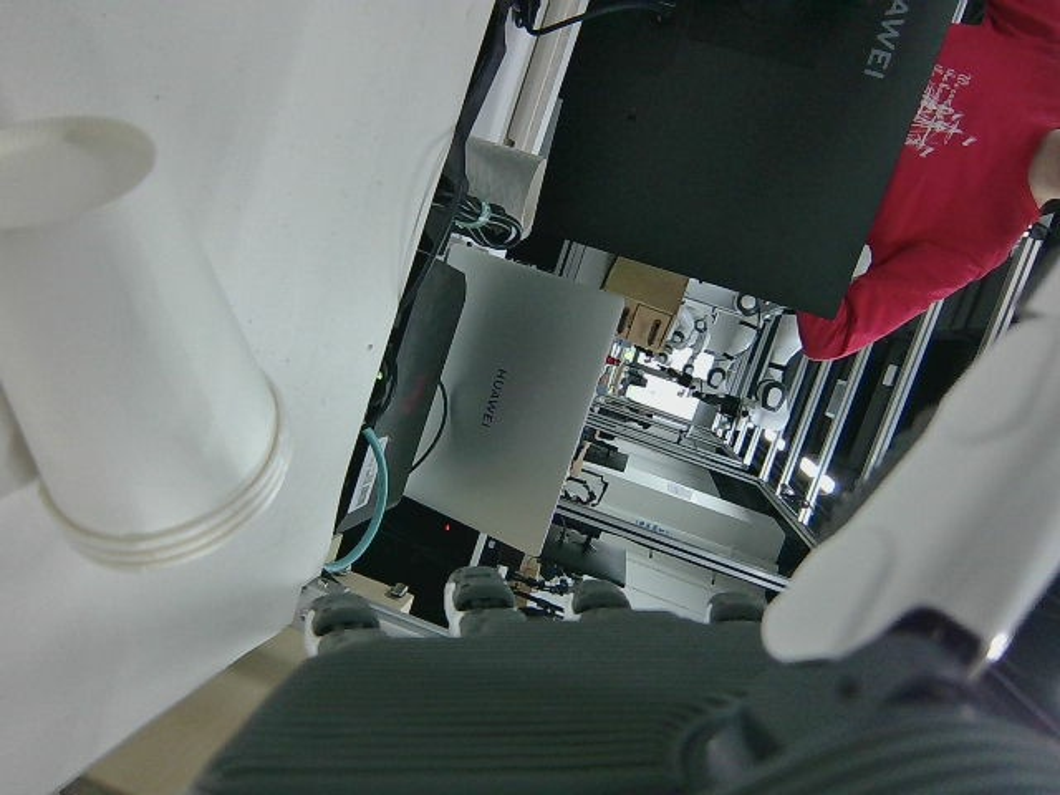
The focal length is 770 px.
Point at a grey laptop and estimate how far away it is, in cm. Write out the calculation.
Position in the image: (535, 332)
Endpoints: (458, 519), (539, 272)
Apparent span = sqrt((539 - 458)^2 + (519 - 272)^2) = 260 px
Real span: about 29.8 cm
Depth = focal length * real span / apparent span = 770 * 29.8 / 260 = 88.3 cm
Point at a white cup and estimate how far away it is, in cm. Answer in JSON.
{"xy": [149, 414], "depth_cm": 19.9}
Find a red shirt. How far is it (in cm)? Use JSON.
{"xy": [958, 206], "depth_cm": 120.5}
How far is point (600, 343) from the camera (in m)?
0.810
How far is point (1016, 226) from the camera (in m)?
1.194
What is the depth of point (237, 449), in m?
0.227
